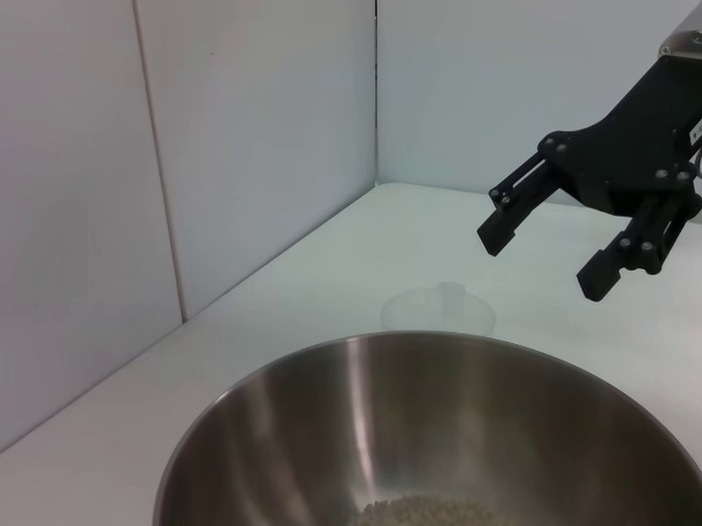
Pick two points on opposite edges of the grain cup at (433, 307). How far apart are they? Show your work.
True size ~ 9.1 cm
Opposite edges: (384, 304), (493, 311)
Size in pixels = sqrt((493 - 384)**2 + (311 - 304)**2) = 109 px
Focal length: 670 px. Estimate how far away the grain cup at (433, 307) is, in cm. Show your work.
Distance from the camera = focal length * true size / size in pixels = 670 * 9.1 / 109 = 55.9 cm
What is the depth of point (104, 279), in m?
0.481
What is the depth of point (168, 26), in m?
0.483
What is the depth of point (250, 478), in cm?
34.1
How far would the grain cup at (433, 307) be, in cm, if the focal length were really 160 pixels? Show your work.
Distance from the camera = focal length * true size / size in pixels = 160 * 9.1 / 109 = 13.4 cm
